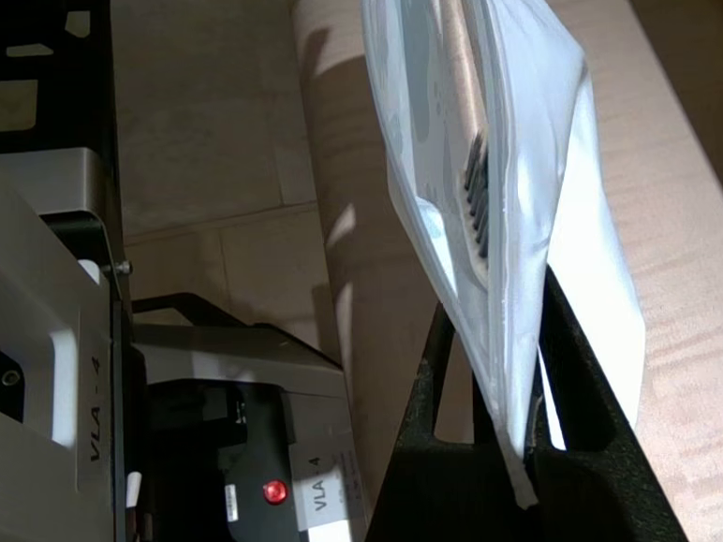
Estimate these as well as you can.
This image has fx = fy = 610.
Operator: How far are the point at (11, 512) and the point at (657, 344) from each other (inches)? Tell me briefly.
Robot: A string stretched from the point at (11, 512) to the point at (657, 344) would measure 10.9 inches.
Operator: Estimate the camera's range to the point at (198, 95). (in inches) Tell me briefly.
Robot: The estimated depth of the point at (198, 95) from the camera is 53.0 inches.
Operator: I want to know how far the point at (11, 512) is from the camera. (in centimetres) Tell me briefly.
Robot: In camera coordinates, the point at (11, 512) has a depth of 25.2 centimetres.
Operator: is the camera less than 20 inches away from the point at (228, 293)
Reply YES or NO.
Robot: NO.
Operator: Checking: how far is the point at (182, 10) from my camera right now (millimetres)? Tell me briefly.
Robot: Looking through the camera, the point at (182, 10) is about 1462 millimetres away.
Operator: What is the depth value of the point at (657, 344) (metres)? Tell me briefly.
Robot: Measured from the camera, the point at (657, 344) is 0.265 metres away.
